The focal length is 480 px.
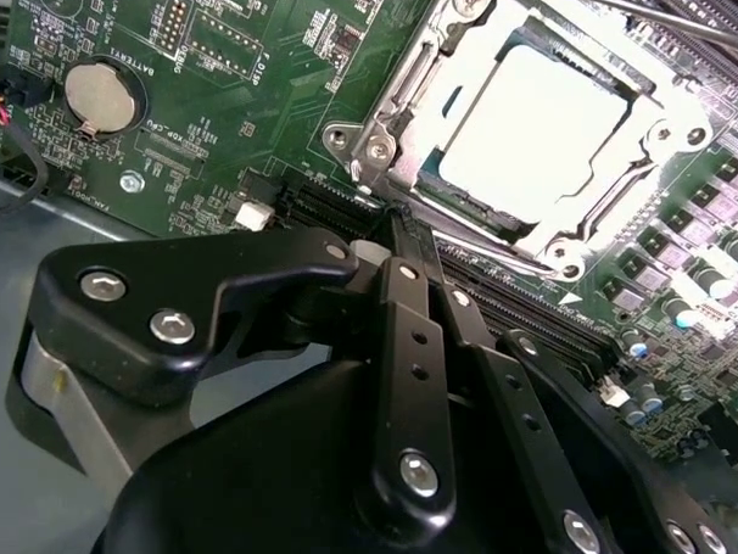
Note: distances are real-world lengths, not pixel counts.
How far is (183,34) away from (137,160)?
4.3cm

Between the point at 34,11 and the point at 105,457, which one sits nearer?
the point at 105,457

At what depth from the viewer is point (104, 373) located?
0.231 ft

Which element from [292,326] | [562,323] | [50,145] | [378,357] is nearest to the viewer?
[378,357]

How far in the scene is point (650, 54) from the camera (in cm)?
13.4

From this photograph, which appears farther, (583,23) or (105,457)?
(583,23)

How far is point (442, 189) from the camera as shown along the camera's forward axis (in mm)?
154

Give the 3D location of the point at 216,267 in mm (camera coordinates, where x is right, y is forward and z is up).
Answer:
(-29, 90, 2)

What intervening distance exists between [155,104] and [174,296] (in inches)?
3.67

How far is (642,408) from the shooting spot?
0.649 feet

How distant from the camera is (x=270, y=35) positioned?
0.135 meters

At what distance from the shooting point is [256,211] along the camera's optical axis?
0.473 ft

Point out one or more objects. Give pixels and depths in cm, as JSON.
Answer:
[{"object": "cpu", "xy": [542, 128], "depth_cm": 13.8}, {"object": "socket", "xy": [393, 127], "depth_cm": 14.2}]

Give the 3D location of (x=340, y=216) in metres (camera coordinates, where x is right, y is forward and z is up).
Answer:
(-0.010, 0.161, 0.020)

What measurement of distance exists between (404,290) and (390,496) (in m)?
0.057

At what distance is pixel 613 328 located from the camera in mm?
187

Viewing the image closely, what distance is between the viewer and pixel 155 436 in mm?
69

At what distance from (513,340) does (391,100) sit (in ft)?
0.246
